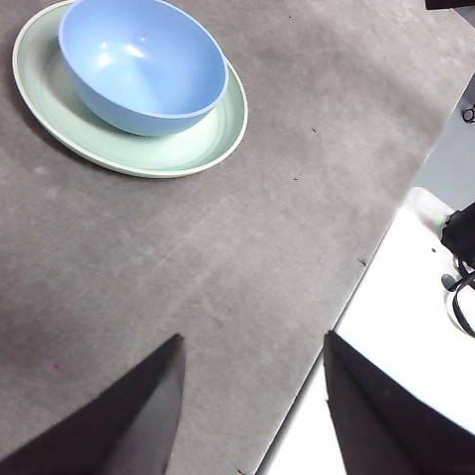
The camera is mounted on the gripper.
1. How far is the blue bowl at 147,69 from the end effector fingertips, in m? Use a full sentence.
Measured from the fingertips, the blue bowl at 147,69 is 0.37 m away.
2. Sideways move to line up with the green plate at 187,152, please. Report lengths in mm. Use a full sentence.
Measured sideways from the fingers, the position of the green plate at 187,152 is 63 mm to the left.
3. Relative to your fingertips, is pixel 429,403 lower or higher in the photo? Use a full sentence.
Pixel 429,403 is lower in the photo.
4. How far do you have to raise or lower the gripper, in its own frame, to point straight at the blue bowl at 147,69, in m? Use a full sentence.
The up/down move of the end effector in its own frame that lines it up with the blue bowl at 147,69 is 0.07 m up.
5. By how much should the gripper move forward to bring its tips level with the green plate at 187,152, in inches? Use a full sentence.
For the fingertips to be even with the green plate at 187,152, the arm must advance 12 in.
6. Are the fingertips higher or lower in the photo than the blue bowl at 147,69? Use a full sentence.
The fingertips are lower in the photo.
